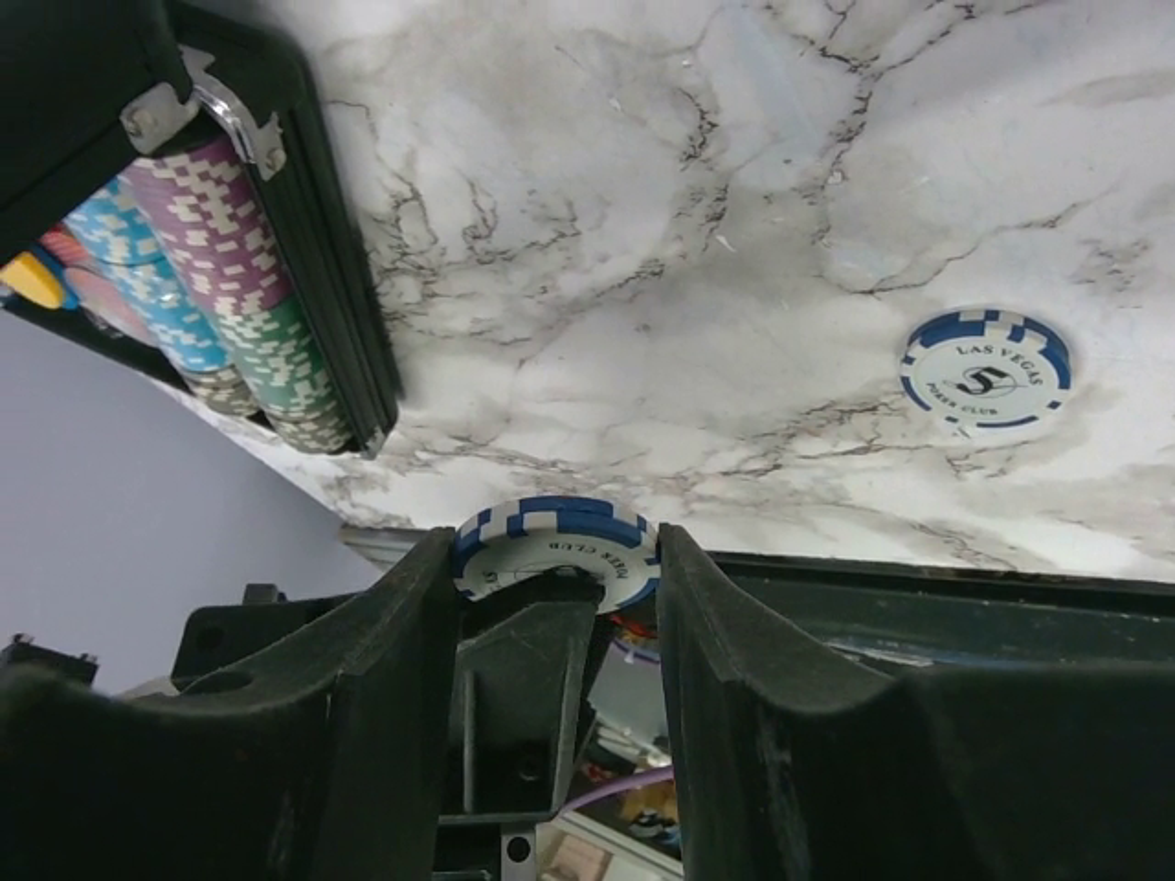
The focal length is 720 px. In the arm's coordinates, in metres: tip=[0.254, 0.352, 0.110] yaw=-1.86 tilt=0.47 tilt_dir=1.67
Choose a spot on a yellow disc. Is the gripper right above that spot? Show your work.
Yellow disc: at (30, 285)
Going straight down, the gripper lands at: (563, 539)
Gap right in the picture ≈ -0.292 m
Gap up in the picture ≈ -0.100 m, ignoring height (the point only appears above the landing spot because of the viewpoint)
Picture right, in the arm's axes = (cos(yaw), sin(yaw)) = (cos(-1.86), sin(-1.86)) = (-0.285, -0.958)
Picture up, in the arm's axes = (-sin(yaw), cos(yaw)) = (0.958, -0.285)
Move = gap right × picture right + gap up × picture up = -0.292 × (-0.285, -0.958) + (-0.100) × (0.958, -0.285) = (-0.013, 0.308) m
Goal = tip + move = (0.254, 0.352) + (-0.013, 0.308) = (0.241, 0.660) m
Distance to move = √((-0.013)² + 0.308²) = 0.308 m
Lined up (within 0.02 m)? 0.308 ≥ 0.02, so no
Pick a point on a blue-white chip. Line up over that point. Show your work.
Blue-white chip: at (981, 368)
Going straight down, the gripper lands at: (563, 539)
Gap right in the picture ≈ 0.075 m
Gap up in the picture ≈ -0.009 m, ignoring height (the point only appears above the landing spot because of the viewpoint)
Picture right, in the arm's axes = (cos(yaw), sin(yaw)) = (cos(-1.86), sin(-1.86)) = (-0.285, -0.958)
Picture up, in the arm's axes = (-sin(yaw), cos(yaw)) = (0.958, -0.285)
Move = gap right × picture right + gap up × picture up = 0.075 × (-0.285, -0.958) + (-0.009) × (0.958, -0.285) = (-0.030, -0.069) m
Goal = tip + move = (0.254, 0.352) + (-0.030, -0.069) = (0.224, 0.283) m
Distance to move = √((-0.030)² + (-0.069)²) = 0.075 m
Lined up before moving (within 0.02 m)? 0.075 ≥ 0.02, so no
